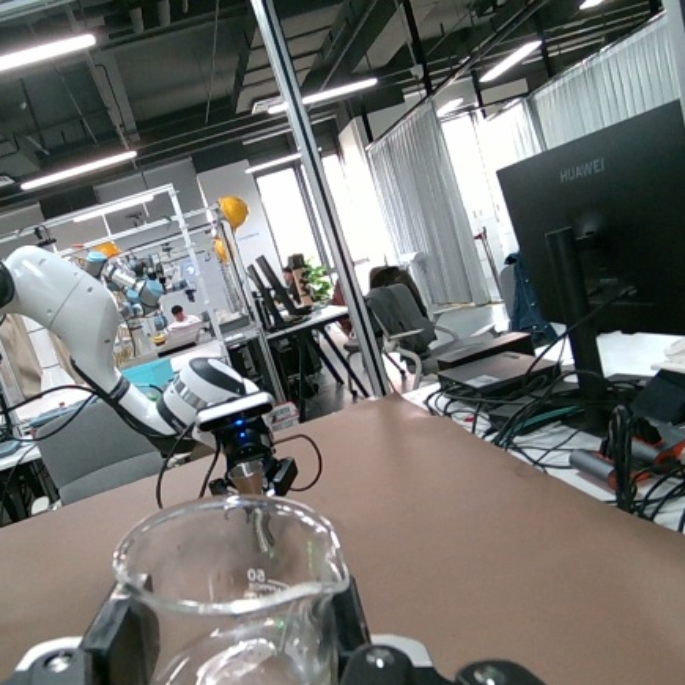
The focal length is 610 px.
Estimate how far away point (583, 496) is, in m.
0.78
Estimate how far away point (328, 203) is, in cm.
147.4
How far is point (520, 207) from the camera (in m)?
1.13
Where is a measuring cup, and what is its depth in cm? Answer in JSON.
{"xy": [233, 578], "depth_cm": 16.7}
